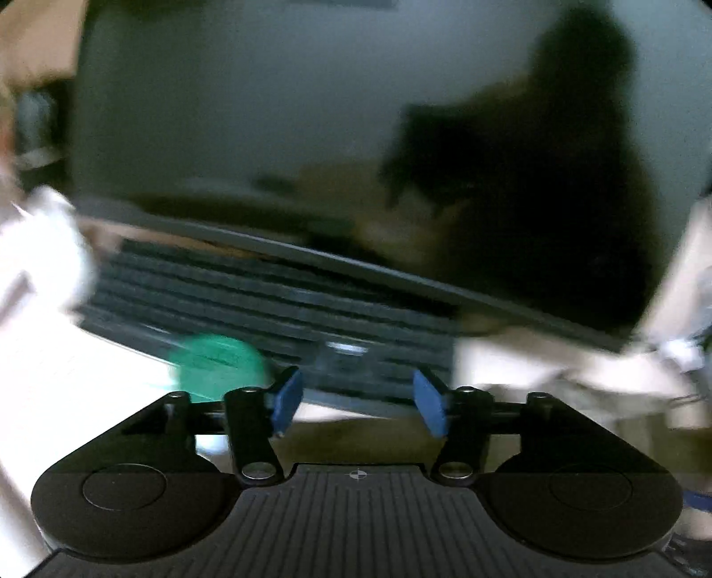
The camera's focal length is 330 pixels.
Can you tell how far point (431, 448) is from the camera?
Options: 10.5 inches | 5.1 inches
10.5 inches

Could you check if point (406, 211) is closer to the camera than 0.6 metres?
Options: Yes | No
Yes

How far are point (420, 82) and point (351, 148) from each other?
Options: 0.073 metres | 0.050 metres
0.073 metres

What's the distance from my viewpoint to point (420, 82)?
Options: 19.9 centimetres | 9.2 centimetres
19.9 centimetres

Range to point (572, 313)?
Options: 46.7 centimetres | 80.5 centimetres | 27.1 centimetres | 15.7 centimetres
27.1 centimetres

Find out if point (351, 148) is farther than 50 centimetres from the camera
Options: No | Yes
No

